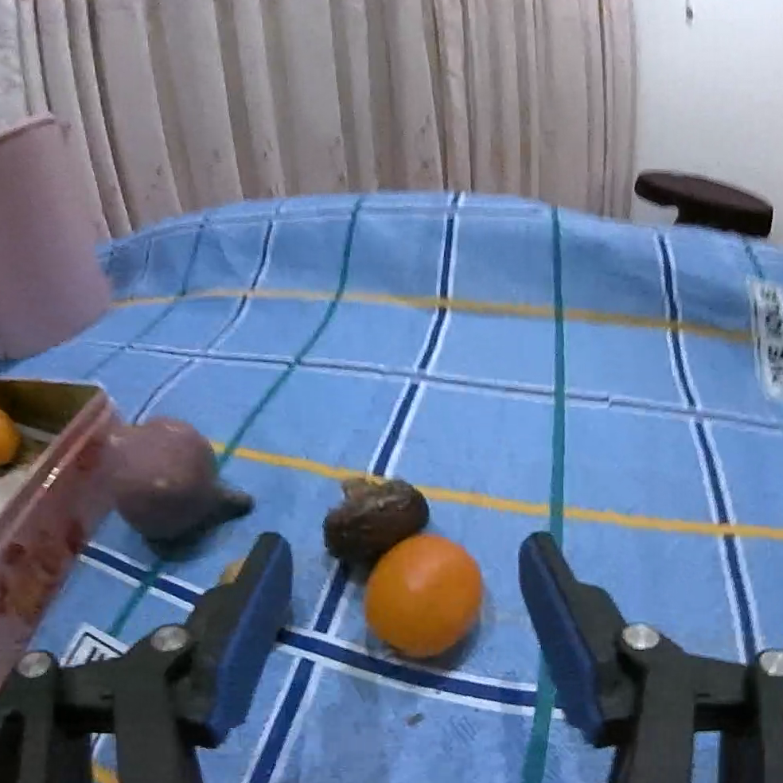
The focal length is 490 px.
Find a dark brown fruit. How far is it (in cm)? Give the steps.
Location: (375, 508)
Endpoints: (326, 548), (412, 485)
Span in pixels = √((412 - 326)² + (548 - 485)²) = 107 px
True span ≈ 3.9 cm
Depth = focal length · true span / span in pixels = 490 · 3.9 / 107 = 17.9 cm
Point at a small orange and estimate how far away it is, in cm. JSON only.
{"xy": [425, 605], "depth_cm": 13.7}
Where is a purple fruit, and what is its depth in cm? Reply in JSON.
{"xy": [162, 469], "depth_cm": 16.9}
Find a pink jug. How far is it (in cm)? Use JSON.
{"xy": [7, 238], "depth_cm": 30.3}
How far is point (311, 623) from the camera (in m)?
0.159
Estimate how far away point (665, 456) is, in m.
0.206
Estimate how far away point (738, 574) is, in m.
0.150
